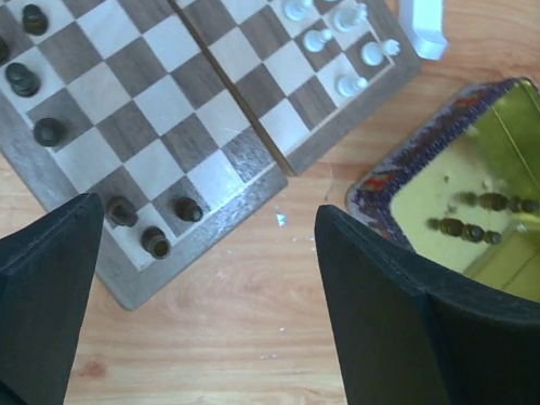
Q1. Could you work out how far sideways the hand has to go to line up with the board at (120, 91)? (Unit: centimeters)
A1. Left 5.9 cm.

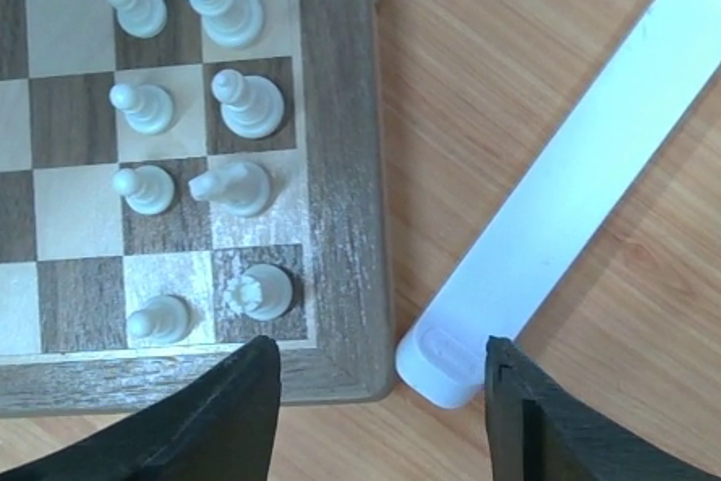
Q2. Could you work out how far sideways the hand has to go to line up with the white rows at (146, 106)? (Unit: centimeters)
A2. Left 7.6 cm.

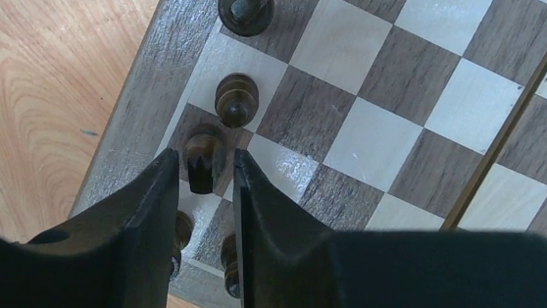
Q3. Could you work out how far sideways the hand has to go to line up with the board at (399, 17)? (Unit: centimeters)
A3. Right 7.3 cm.

